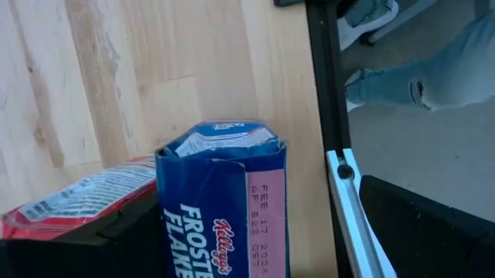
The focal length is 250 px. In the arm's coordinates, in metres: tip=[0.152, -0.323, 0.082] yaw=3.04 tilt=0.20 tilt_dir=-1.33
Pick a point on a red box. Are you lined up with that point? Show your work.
Red box: pixel (73, 202)
Spot straight below the gripper: (270, 148)
Error right in the picture ~ -0.091 m
Error up in the picture ~ -0.009 m
Picture right, in the arm's axes = (cos(yaw), sin(yaw)) = (cos(3.04), sin(3.04)) = (-0.995, 0.101)
Picture up, in the arm's axes = (-sin(yaw), cos(yaw)) = (-0.101, -0.995)
Move = error right * picture right + error up * picture up = -0.091 * (-0.995, 0.101) + (-0.009) * (-0.101, -0.995) = (0.091, 0.000) m
Target = tip + move = (0.152, -0.323) + (0.091, 0.000) = (0.243, -0.323) m
Length of the move = sqrt(0.091**2 + 0.000**2) = 0.091 m
Lined up (within 0.02 m)? 0.091 >= 0.02, so no
